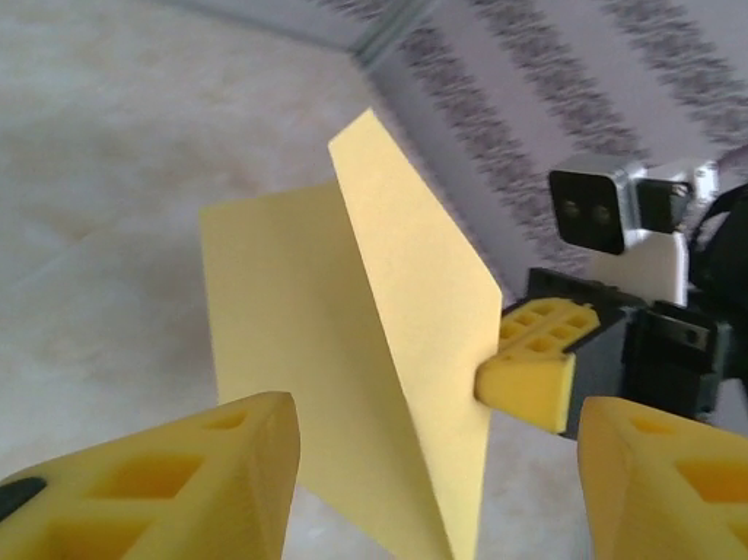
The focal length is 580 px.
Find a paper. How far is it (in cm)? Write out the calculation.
Pixel: (353, 301)
Edge pixels: (255, 199), (480, 505)
Span in pixels = √((480 - 255)² + (505 - 199)²) = 380 px
Real span ≈ 16.2 cm
Distance = focal length × real span / span in pixels = 580 × 16.2 / 380 = 24.7 cm
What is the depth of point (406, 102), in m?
0.899
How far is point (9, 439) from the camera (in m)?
0.269
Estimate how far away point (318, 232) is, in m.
0.235
